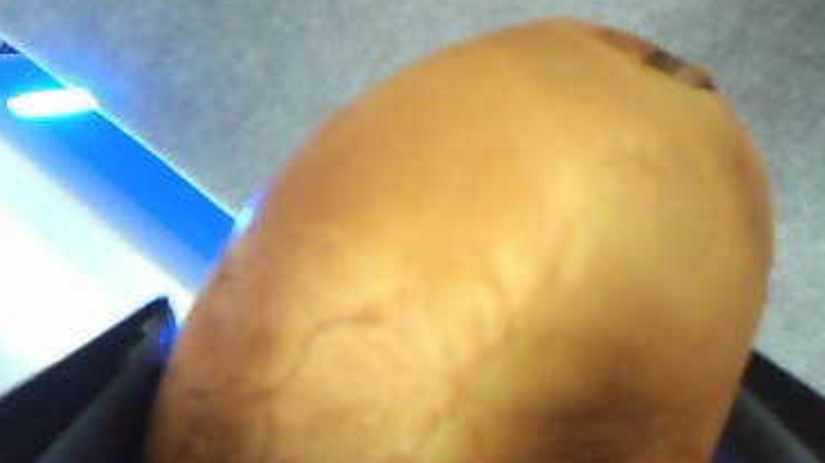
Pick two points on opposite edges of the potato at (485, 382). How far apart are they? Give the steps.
Actual size ~ 5.0 cm
Opposite edges: (210, 285), (706, 461)
Size in the image = sqrt((706 - 210)**2 + (461 - 285)**2) = 526 px
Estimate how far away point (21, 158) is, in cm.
30.4
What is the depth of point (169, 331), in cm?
11.9
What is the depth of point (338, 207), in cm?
9.0
